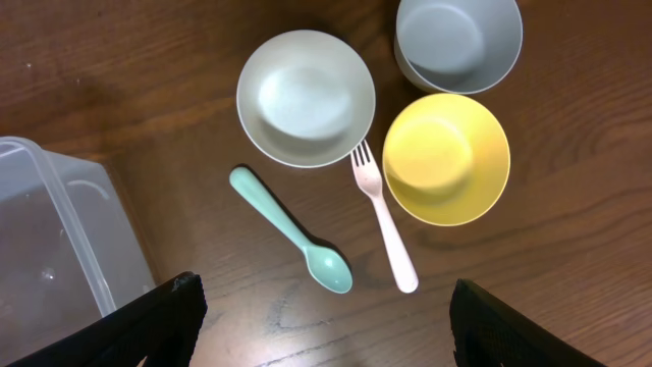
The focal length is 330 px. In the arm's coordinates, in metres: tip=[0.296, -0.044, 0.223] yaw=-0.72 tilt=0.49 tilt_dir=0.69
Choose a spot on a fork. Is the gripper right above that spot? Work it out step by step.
Fork: at (363, 162)
Going straight down, the gripper lands at: (303, 230)
Error right in the image ≈ 0.058 m
Error up in the image ≈ 0.068 m
Image right, in the arm's axes = (cos(yaw), sin(yaw)) = (cos(-0.72), sin(-0.72)) = (0.752, -0.659)
Image up, in the arm's axes = (-sin(yaw), cos(yaw)) = (0.659, 0.752)
Move = error right * image right + error up * image up = 0.058 * (0.752, -0.659) + 0.068 * (0.659, 0.752) = (0.088, 0.013) m
Goal = tip + move = (0.296, -0.044) + (0.088, 0.013) = (0.384, -0.031) m
Distance to move = sqrt(0.088^2 + 0.013^2) = 0.089 m
Lined up (within 0.02 m)? 0.089 >= 0.02, so no
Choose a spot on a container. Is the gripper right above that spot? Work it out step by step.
Container: at (48, 281)
Going straight down, the gripper lands at: (303, 230)
Error right in the image ≈ -0.241 m
Error up in the image ≈ -0.049 m
Image right, in the arm's axes = (cos(yaw), sin(yaw)) = (cos(-0.72), sin(-0.72)) = (0.752, -0.659)
Image up, in the arm's axes = (-sin(yaw), cos(yaw)) = (0.659, 0.752)
Move = error right * image right + error up * image up = -0.241 * (0.752, -0.659) + (-0.049) * (0.659, 0.752) = (-0.214, 0.122) m
Goal = tip + move = (0.296, -0.044) + (-0.214, 0.122) = (0.082, 0.078) m
Distance to move = sqrt((-0.214)^2 + 0.122^2) = 0.246 m
Lined up (within 0.02 m)? 0.246 >= 0.02, so no
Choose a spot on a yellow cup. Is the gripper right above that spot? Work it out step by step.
Yellow cup: at (446, 147)
Going straight down, the gripper lands at: (303, 230)
Error right in the image ≈ 0.144 m
Error up in the image ≈ 0.085 m
Image right, in the arm's axes = (cos(yaw), sin(yaw)) = (cos(-0.72), sin(-0.72)) = (0.752, -0.659)
Image up, in the arm's axes = (-sin(yaw), cos(yaw)) = (0.659, 0.752)
Move = error right * image right + error up * image up = 0.144 * (0.752, -0.659) + 0.085 * (0.659, 0.752) = (0.164, -0.031) m
Goal = tip + move = (0.296, -0.044) + (0.164, -0.031) = (0.460, -0.075) m
Distance to move = sqrt(0.164^2 + (-0.031)^2) = 0.167 m
Lined up (within 0.02 m)? 0.167 >= 0.02, so no
